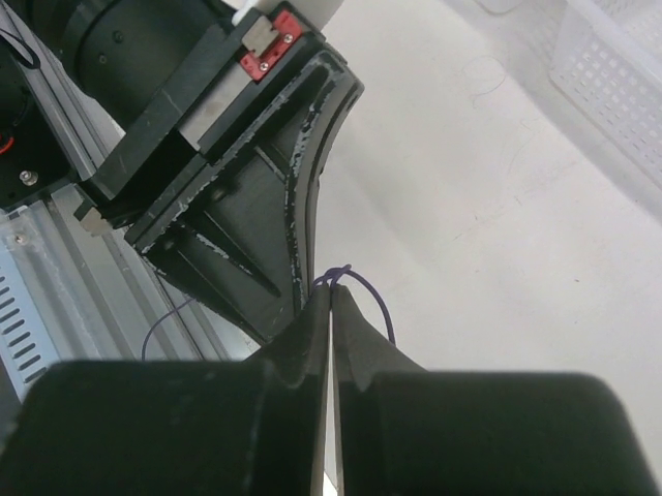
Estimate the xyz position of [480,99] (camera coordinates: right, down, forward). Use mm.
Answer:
(146, -152, 396)

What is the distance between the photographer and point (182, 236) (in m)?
0.150

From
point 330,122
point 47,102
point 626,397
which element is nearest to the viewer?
point 330,122

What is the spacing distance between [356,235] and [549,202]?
7.07 inches

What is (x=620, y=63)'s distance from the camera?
0.304 m

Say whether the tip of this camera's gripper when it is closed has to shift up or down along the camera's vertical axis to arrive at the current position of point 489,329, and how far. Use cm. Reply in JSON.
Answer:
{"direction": "down", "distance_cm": 4.4}

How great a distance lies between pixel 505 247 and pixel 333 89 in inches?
10.90

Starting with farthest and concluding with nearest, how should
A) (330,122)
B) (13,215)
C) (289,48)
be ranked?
(13,215) → (330,122) → (289,48)

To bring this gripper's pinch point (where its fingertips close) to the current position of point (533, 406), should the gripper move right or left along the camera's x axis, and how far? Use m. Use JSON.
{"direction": "right", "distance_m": 0.017}

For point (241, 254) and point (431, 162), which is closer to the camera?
point (241, 254)

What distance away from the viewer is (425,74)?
0.405 m

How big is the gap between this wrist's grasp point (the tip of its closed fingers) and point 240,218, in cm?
4.5

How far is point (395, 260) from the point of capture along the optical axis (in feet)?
1.131

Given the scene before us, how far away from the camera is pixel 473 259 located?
0.346m

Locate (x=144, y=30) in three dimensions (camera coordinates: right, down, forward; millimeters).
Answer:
(-59, -69, 124)

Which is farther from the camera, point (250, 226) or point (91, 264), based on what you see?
point (91, 264)

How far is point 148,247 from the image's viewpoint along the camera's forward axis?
144 mm

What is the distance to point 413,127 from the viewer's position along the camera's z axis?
38.5cm

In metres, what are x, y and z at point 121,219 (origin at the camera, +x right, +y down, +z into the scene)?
(-0.071, -0.011, 0.135)

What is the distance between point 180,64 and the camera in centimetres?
11.6

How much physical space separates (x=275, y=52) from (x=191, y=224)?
6.8 cm

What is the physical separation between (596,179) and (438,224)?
0.159 metres

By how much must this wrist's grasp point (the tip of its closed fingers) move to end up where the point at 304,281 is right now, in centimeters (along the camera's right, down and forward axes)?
(-0.9, -0.7, 0.9)

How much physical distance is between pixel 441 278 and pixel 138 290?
0.254 m

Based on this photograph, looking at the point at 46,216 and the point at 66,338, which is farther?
the point at 46,216

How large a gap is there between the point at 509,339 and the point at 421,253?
9.9 cm

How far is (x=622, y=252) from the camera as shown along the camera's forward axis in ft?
1.149
